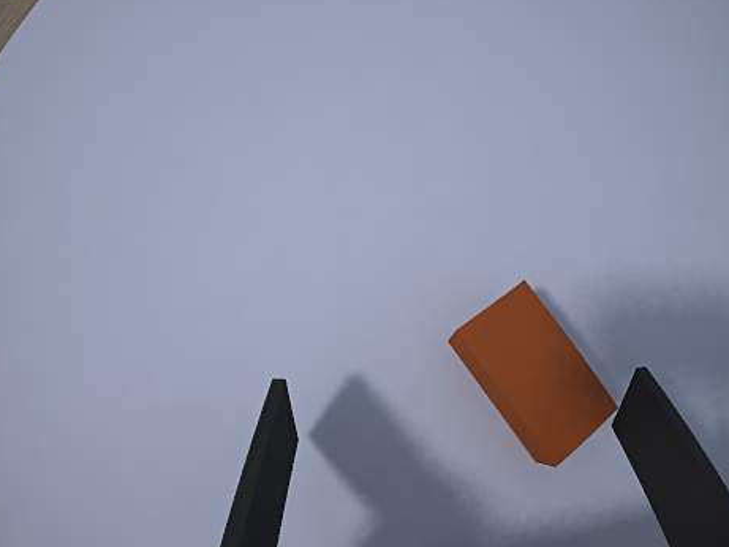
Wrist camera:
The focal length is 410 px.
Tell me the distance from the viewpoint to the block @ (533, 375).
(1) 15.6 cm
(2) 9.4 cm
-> (2)
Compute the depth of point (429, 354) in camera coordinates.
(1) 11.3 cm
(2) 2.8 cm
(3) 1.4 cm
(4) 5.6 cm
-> (1)
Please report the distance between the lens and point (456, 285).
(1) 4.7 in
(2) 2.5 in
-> (1)
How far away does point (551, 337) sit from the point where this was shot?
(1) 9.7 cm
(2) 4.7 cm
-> (1)
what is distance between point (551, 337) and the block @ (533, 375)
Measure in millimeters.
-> 11 mm
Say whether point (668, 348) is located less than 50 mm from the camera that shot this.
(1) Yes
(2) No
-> (2)
